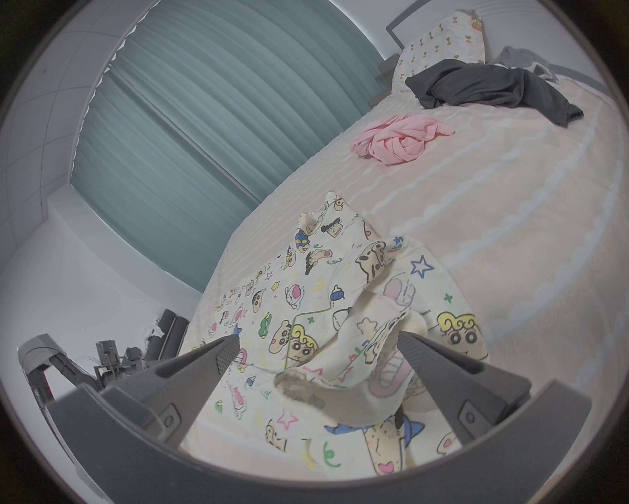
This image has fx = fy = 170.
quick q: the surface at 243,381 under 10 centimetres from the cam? No
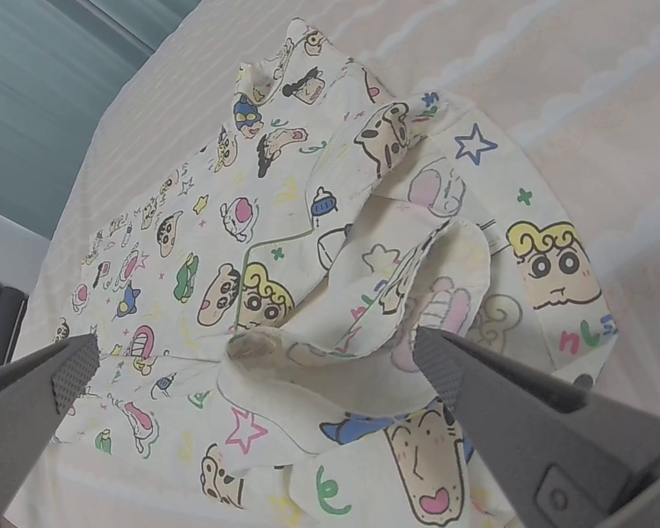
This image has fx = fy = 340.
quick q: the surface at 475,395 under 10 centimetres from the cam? Yes
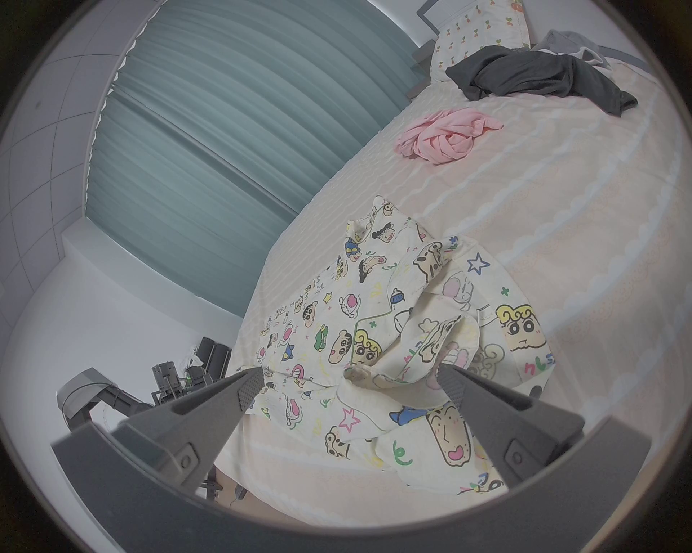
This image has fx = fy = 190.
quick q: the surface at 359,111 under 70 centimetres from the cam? No
